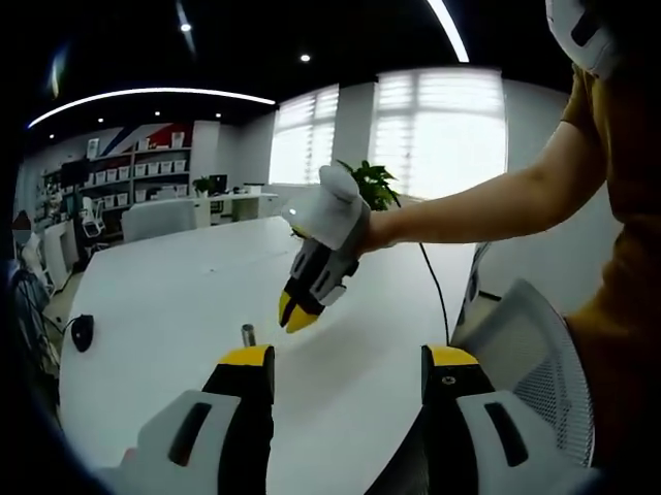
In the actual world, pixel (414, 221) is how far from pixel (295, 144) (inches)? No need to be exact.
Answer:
155 in
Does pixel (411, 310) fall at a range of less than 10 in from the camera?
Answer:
no
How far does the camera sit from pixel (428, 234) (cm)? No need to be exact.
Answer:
26 cm
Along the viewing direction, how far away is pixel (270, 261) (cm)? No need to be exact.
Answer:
66 cm
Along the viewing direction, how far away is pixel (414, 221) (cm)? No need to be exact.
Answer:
26 cm
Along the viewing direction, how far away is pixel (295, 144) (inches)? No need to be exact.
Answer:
140 in
